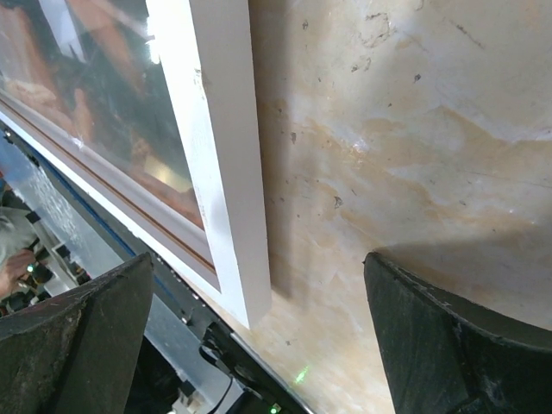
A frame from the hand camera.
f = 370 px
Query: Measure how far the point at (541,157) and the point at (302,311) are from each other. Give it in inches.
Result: About 6 in
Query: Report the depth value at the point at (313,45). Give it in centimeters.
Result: About 11 cm
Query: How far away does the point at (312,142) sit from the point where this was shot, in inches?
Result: About 5 in
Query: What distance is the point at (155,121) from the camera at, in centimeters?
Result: About 20 cm
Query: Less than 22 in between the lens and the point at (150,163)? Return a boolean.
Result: True
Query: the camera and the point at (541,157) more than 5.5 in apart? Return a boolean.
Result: False
